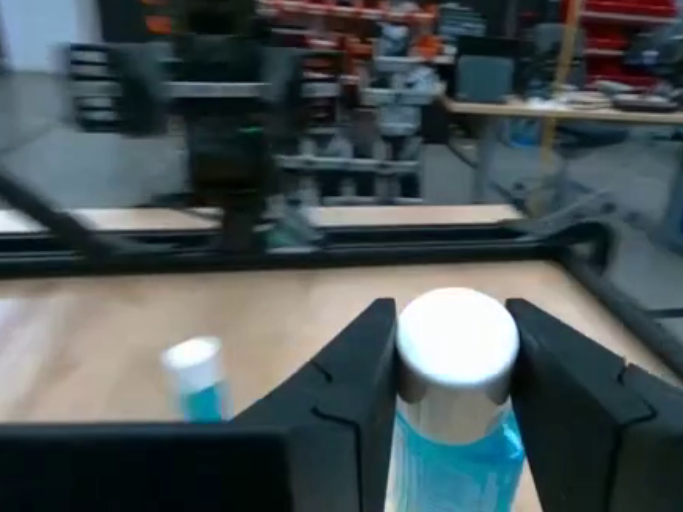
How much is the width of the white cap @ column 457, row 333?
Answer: 0.019 m
